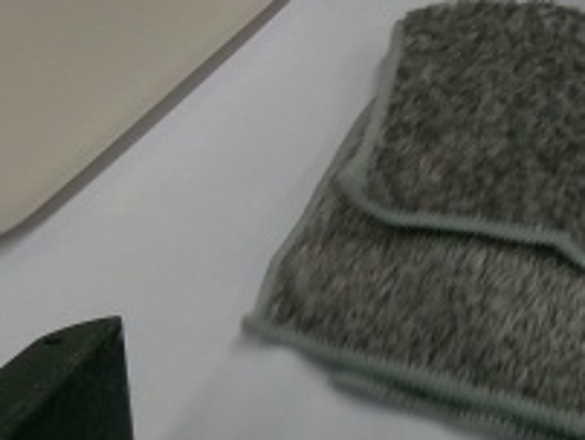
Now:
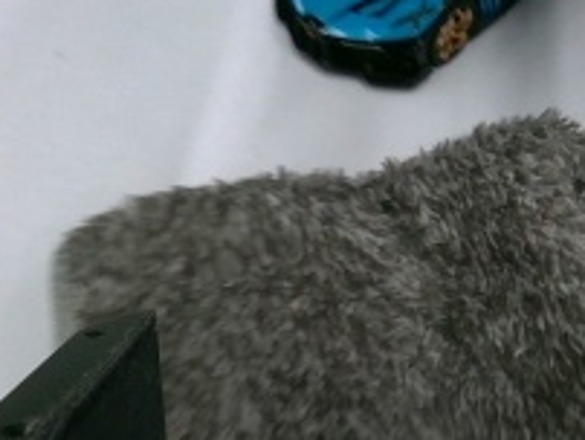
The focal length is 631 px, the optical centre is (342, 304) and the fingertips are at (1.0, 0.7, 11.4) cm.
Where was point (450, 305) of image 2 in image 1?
out of view
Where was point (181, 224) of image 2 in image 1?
[481, 15]
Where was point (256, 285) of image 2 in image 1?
[517, 55]
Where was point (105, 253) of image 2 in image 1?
[429, 23]
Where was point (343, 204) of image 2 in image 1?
out of view
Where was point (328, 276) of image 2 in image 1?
[562, 61]
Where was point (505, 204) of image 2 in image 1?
out of view
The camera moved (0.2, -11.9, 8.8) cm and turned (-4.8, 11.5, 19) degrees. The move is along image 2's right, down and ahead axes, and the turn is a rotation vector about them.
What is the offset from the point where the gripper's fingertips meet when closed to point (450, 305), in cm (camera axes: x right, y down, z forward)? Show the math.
Match in image 1: out of view, so can't triangulate
Estimated depth ≈ 14.6 cm
Right of the camera = (x − centre x) × depth / focal length = (450 − 342) × 14.6 / 631 = 2.5 cm
Down from the camera = (y − centre y) × depth / focal length = (305 − 304) × 14.6 / 631 = 0.0 cm
From the fingertips = (right, down, depth) − fingertips = (2.5, 0.0, 14.6) − (1.0, 0.7, 11.4) = (1.5, -0.7, 3.2) cm
Between the fingers? no
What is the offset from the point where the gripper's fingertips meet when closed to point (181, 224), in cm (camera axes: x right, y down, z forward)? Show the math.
Match in image 1: (481, 15)
Lens distortion: small
With the camera's turn undone = (481, 15) rotated by (4.8, -11.5, -19) degrees = (244, -58)
Disparity in y = -58 − 224 = -282 px
Pixels from centre = -58 − 304 = -362 px
Depth = (focal length × move down − pixels from centre × move ahead) / disparity = (631 × (-11.9) − (-362) × 8.8) / (-282) = (-7508.9 − (-3185.6)) / (-282) = -4323.3 / (-282) = 15.3 cm
Right of the camera = (x − centre x) × depth / focal length = (181 − 342) × 15.3 / 631 = -3.9 cm
Down from the camera = (y − centre y) × depth / focal length = (224 − 304) × 15.3 / 631 = -1.9 cm
From the fingertips = (right, down, depth) − fingertips = (-3.9, -1.9, 15.3) − (1.0, 0.7, 11.4) = (-4.9, -2.6, 3.9) cm
Between the fingers? no
